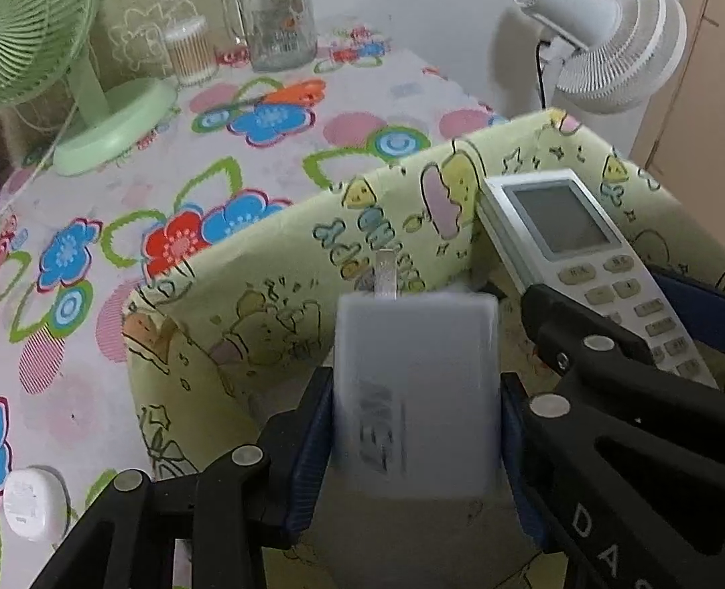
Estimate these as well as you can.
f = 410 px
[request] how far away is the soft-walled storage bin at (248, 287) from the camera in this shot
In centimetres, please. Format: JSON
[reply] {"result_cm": 13.9}
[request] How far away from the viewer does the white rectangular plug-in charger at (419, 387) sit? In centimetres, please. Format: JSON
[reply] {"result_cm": 10.2}
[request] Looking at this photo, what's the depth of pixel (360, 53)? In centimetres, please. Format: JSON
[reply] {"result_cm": 41.4}
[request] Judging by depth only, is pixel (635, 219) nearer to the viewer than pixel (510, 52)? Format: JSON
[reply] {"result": true}
